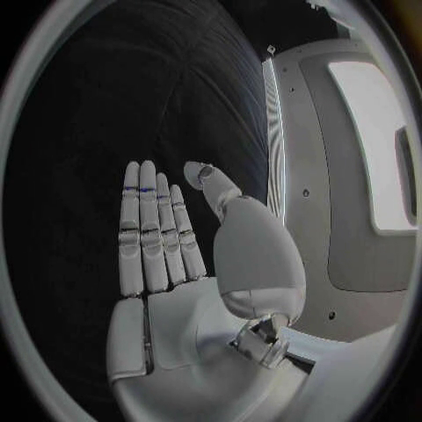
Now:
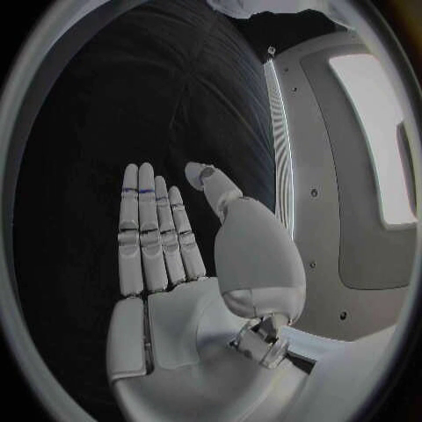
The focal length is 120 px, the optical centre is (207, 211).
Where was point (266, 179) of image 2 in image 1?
[259, 177]
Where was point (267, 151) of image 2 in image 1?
[261, 150]
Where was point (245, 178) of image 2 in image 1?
[238, 175]
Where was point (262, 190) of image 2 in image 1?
[255, 188]
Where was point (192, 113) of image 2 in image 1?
[185, 105]
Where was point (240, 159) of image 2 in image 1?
[233, 155]
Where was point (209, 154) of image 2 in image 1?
[202, 147]
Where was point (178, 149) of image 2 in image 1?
[170, 141]
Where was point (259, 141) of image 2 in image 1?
[254, 139]
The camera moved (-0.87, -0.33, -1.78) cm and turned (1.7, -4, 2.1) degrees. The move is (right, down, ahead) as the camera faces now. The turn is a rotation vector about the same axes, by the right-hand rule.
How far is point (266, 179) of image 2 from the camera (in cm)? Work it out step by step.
Match in image 1: (259, 177)
Lens distortion: too large to triangulate
Estimated depth ≈ 109.5 cm
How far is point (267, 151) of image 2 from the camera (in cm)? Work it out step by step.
Match in image 1: (261, 150)
Lens distortion: too large to triangulate
Estimated depth ≈ 114.4 cm
